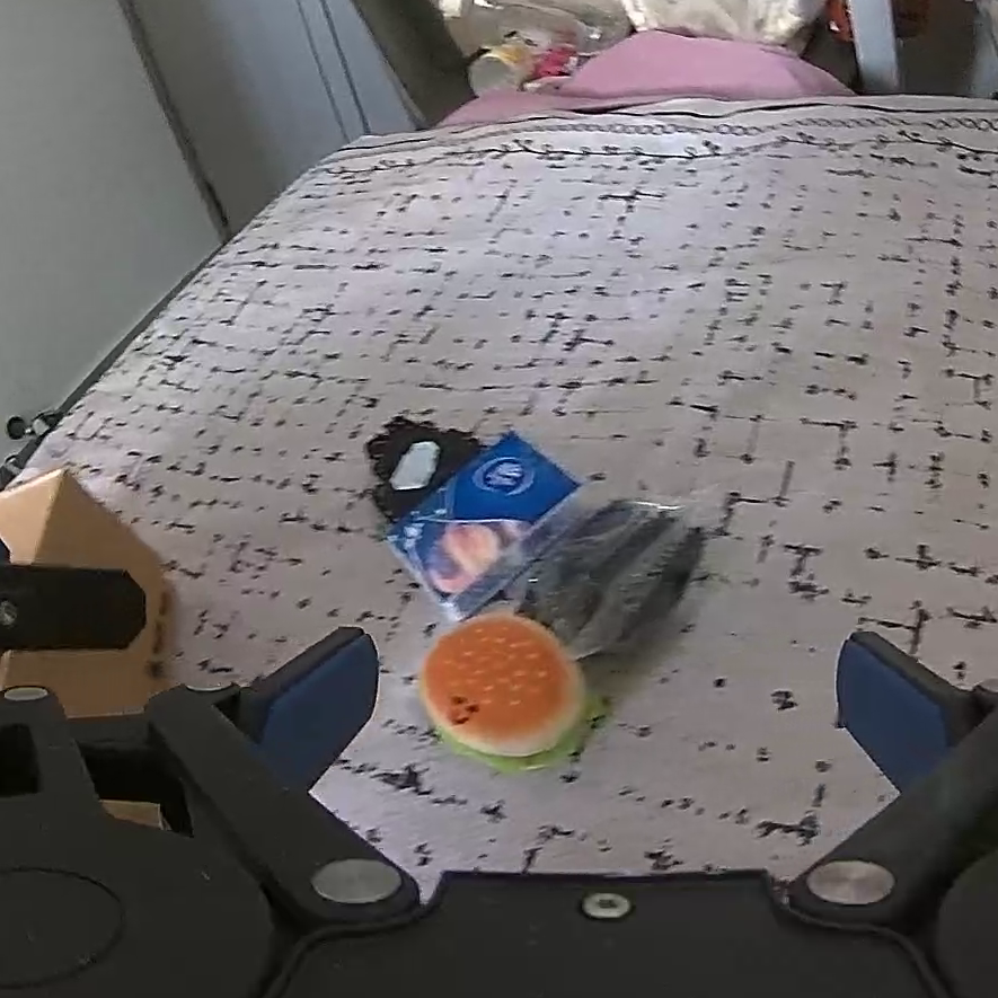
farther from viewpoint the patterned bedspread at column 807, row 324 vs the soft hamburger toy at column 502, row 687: The patterned bedspread
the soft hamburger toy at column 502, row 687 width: 0.05 m
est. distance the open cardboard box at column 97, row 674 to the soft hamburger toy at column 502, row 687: 0.17 m
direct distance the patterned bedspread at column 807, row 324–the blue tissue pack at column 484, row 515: 0.18 m
